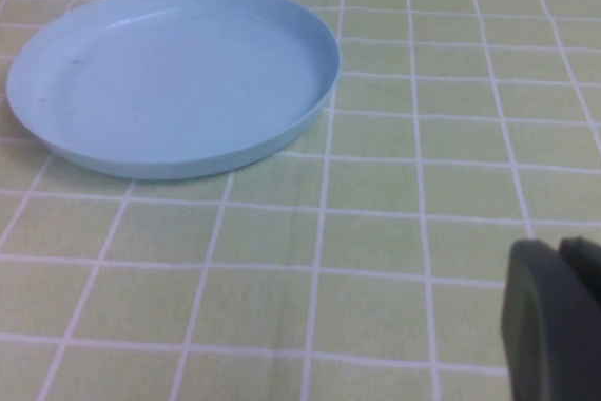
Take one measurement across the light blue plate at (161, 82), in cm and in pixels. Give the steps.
Actual size ≈ 17.9 cm
Edge pixels: (7, 81), (335, 81)
Size in the image = 335 − 7 = 328 px
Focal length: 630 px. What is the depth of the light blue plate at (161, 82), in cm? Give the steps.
Depth = focal length × actual size / size in the image = 630 × 17.9 / 328 = 34.4 cm
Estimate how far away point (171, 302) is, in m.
0.265
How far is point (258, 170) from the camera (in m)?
0.325
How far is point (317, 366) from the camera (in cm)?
24.5
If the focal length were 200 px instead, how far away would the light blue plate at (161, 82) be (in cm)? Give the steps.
Depth = focal length × actual size / size in the image = 200 × 17.9 / 328 = 10.9 cm
